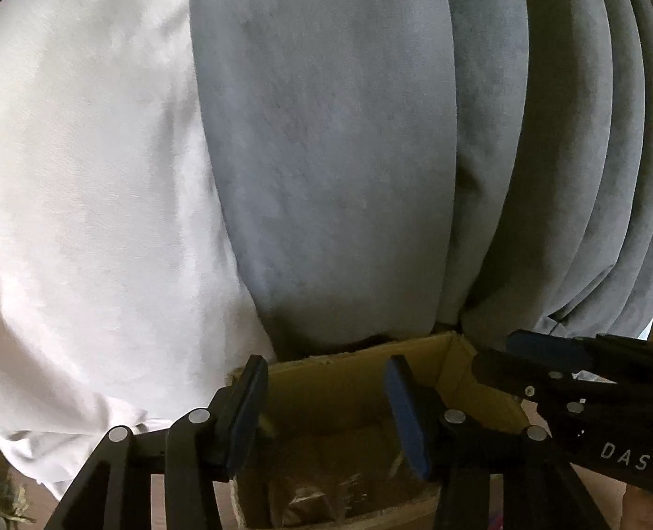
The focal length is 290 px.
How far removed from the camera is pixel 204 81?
0.154m

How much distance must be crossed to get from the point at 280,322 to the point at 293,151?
0.507ft

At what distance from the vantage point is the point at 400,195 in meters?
0.167

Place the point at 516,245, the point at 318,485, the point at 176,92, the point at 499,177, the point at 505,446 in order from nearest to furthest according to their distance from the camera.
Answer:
the point at 505,446 < the point at 176,92 < the point at 499,177 < the point at 516,245 < the point at 318,485

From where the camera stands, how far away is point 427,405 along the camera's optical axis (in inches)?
3.16

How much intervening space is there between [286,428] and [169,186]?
0.881 feet

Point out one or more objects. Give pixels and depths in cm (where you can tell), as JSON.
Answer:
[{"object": "pale cream curtain", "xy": [76, 194]}, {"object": "grey curtain", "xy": [340, 166], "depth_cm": 16.7}]

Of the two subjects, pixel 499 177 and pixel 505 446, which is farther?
pixel 499 177

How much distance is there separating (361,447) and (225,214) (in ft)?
0.959

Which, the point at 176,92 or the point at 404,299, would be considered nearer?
the point at 176,92

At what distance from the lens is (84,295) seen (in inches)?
4.74

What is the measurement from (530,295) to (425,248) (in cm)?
12.0

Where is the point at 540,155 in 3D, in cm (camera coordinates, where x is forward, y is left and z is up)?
(17.2, -16.9, 9.2)

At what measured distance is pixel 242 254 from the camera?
22.4cm

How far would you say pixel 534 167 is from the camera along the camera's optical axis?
0.180 metres

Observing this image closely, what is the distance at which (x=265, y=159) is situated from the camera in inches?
7.12

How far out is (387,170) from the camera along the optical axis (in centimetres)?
16.0

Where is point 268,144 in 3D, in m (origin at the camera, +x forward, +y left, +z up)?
(0.174, 0.037, 0.079)
